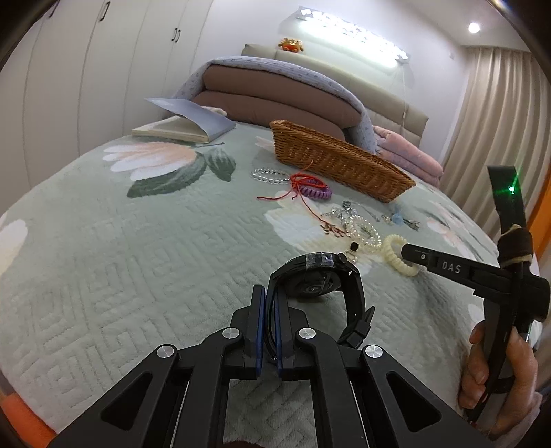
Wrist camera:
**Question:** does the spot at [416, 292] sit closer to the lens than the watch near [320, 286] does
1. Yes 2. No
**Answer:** 2. No

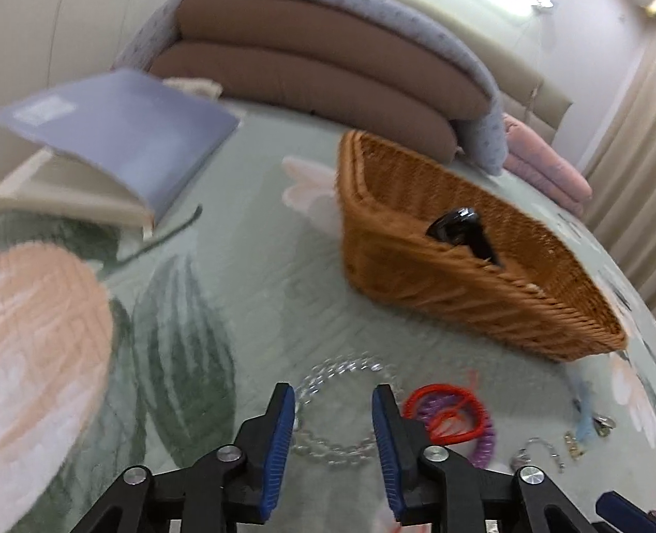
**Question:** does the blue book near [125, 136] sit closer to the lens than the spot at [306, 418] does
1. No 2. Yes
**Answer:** 1. No

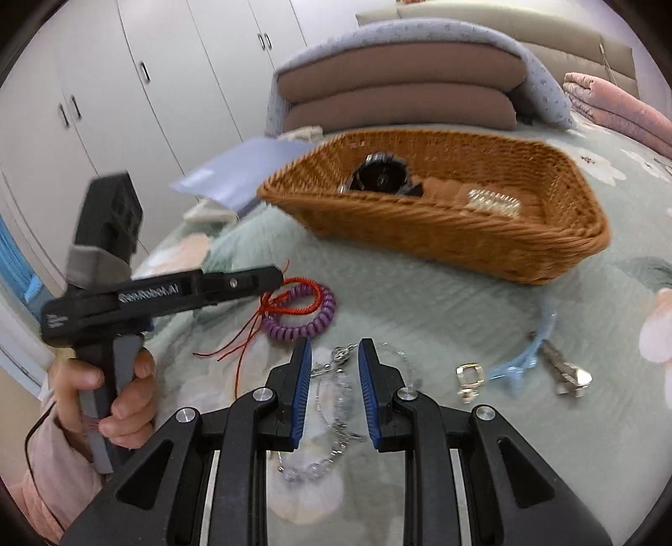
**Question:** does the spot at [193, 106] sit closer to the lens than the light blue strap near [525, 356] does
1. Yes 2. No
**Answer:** 2. No

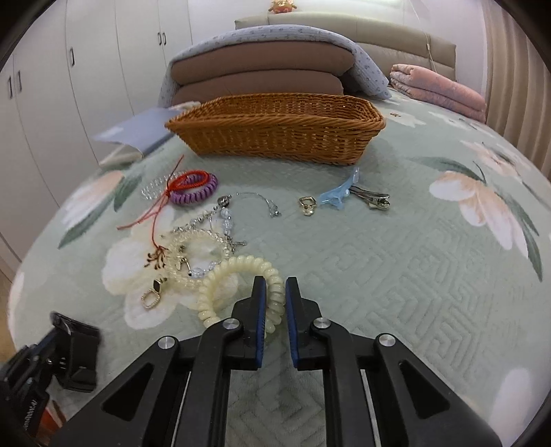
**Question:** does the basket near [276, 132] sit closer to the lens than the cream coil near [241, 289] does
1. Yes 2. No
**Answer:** 2. No

